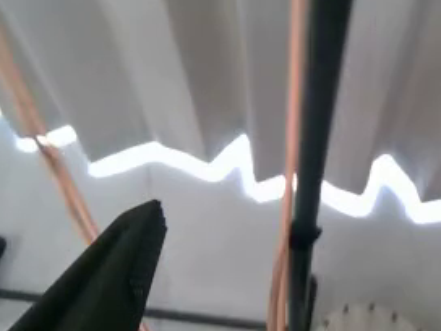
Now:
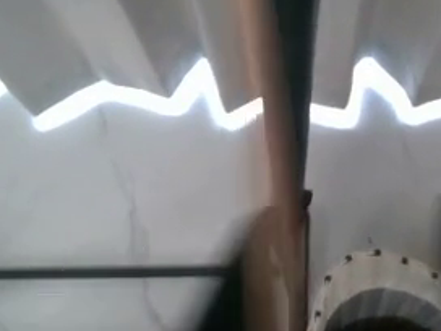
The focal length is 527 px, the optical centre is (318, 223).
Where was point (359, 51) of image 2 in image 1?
[378, 148]
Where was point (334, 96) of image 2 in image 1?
[352, 182]
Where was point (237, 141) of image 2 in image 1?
[262, 212]
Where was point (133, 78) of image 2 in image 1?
[182, 143]
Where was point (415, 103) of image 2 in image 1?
[424, 199]
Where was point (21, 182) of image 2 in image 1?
[68, 219]
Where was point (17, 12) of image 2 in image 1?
[101, 77]
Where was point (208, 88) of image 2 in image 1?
[244, 161]
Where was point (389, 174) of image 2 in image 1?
[394, 258]
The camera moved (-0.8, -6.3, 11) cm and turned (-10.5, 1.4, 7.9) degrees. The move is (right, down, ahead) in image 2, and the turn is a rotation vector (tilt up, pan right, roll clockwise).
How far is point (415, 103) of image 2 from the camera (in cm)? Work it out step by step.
In image 1: (424, 199)
Lens distortion: small
With the camera's turn undone = (424, 199) rotated by (10.5, -1.4, -7.9) degrees = (402, 87)
Shift in y = 87 - 103 = -16 px
Pixels from centre = 87 - 223 = -136 px
Depth = (focal length * move down - pixels from centre * move ahead) / shift = (527 * (-6.3) - (-136) * 11) / (-16) = (-3320.1 - (-1496)) / (-16) = -1824.1 / (-16) = 114.0 cm
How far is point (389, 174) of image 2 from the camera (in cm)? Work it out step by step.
In image 1: (394, 258)
Lens distortion: small
With the camera's turn undone = (394, 258) rotated by (10.5, -1.4, -7.9) degrees = (379, 151)
Shift in y = 151 - 174 = -23 px
Pixels from centre = 151 - 223 = -72 px
Depth = (focal length * move down - pixels from centre * move ahead) / shift = (527 * (-6.3) - (-72) * 11) / (-23) = (-3320.1 - (-792)) / (-23) = -2528.1 / (-23) = 109.9 cm
